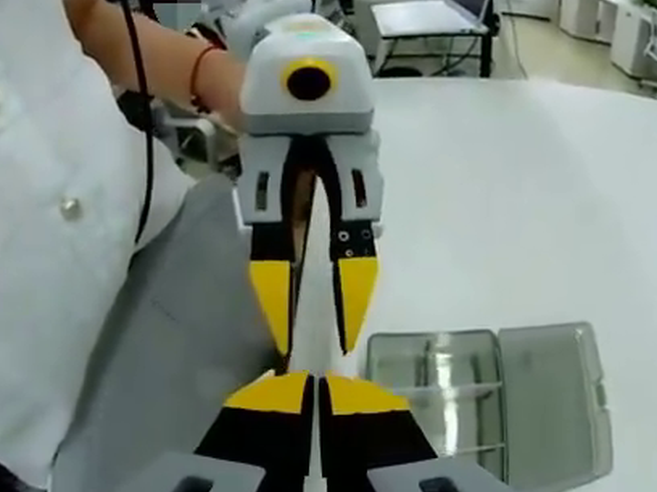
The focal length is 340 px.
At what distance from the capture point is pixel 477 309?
34.1cm

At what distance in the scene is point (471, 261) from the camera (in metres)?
0.381

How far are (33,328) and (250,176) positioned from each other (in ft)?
0.521

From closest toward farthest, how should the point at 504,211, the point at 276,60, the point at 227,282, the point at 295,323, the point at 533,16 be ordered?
the point at 276,60, the point at 227,282, the point at 295,323, the point at 504,211, the point at 533,16

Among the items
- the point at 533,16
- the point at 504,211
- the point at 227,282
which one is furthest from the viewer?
the point at 533,16

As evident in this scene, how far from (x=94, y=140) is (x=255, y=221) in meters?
0.129

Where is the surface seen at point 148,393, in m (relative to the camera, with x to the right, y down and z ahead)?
(-0.142, 0.121, 0.228)

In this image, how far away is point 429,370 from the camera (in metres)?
0.307

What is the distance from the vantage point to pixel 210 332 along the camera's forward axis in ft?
0.966

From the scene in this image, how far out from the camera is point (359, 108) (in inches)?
7.08

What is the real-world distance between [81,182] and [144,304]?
11.8cm

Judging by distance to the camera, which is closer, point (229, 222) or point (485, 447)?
point (485, 447)

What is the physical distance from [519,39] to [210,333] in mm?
4026

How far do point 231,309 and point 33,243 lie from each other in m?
0.206

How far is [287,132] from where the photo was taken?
196 mm

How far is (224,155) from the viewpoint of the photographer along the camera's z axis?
1.183m

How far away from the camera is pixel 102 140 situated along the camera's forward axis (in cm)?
18.7

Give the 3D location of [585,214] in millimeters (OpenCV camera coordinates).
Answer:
(375, -38, 392)

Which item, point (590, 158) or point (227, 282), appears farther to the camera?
point (590, 158)

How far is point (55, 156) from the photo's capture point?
0.151 metres

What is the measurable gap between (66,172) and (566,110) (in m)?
0.824

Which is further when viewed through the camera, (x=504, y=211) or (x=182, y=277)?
(x=504, y=211)

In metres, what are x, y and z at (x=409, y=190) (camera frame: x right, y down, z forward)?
(0.115, -0.078, 0.469)
